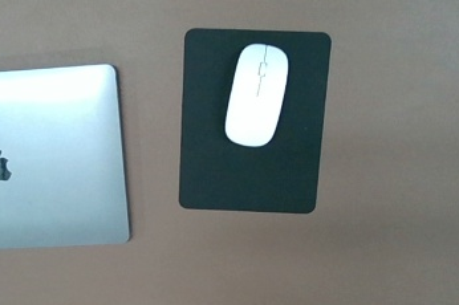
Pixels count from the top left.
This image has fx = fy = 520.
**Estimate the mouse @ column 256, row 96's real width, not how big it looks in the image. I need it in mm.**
That'd be about 59 millimetres.

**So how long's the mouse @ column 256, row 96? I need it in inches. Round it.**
About 4 inches.

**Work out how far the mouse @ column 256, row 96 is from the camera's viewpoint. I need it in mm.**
566 millimetres or so.

